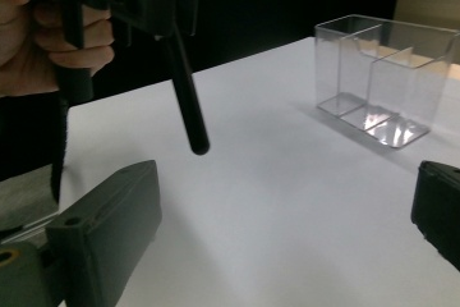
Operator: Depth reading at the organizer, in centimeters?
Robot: 24.7 cm
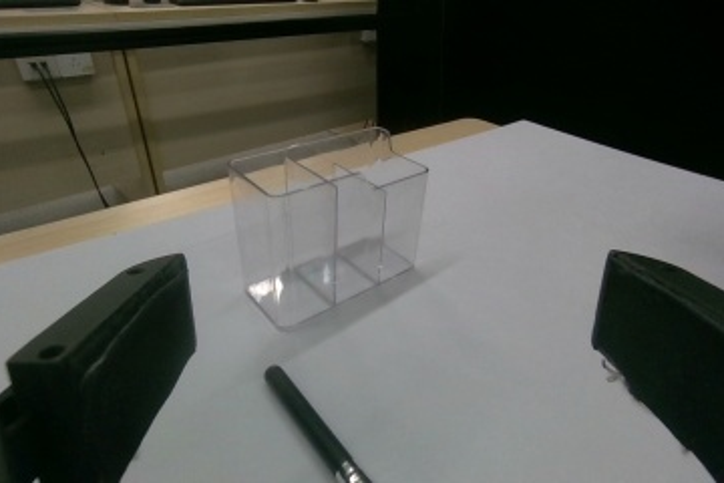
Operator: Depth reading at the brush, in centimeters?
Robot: 22.2 cm
